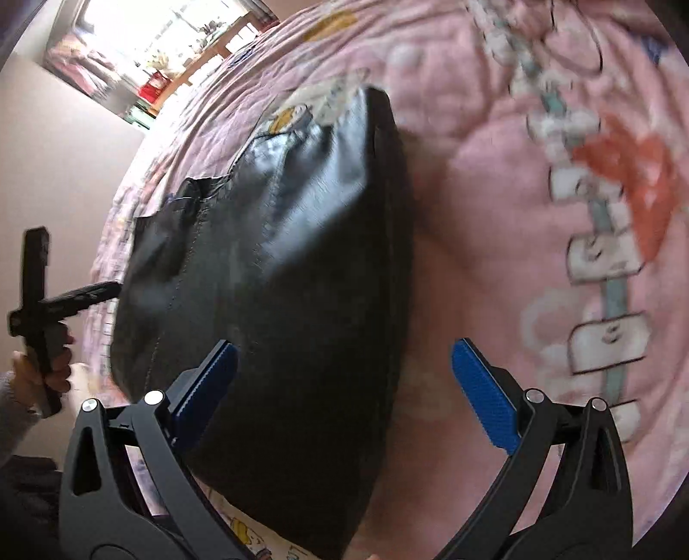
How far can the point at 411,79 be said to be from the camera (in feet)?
0.759

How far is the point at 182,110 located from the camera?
68.0 cm

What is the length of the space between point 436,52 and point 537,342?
0.320 meters

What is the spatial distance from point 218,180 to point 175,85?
1914 millimetres

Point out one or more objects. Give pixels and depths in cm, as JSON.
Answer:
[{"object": "bedspread", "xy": [538, 237], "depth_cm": 14.0}]

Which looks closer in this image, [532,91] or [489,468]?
[489,468]

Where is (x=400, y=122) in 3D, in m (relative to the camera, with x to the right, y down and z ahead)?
(0.052, -0.135, 0.220)

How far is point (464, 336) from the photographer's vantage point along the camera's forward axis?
14.8 centimetres

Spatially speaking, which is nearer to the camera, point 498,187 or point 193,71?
point 498,187

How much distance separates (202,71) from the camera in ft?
4.155

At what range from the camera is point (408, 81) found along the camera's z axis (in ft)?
0.765

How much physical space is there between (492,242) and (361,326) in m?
0.102

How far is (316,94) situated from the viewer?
30.0 centimetres

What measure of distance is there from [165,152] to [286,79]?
18.14 inches

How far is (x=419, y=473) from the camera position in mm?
129

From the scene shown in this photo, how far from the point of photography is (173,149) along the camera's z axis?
527 millimetres

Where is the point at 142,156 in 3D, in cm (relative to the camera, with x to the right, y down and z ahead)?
(-83.6, -45.5, 78.4)
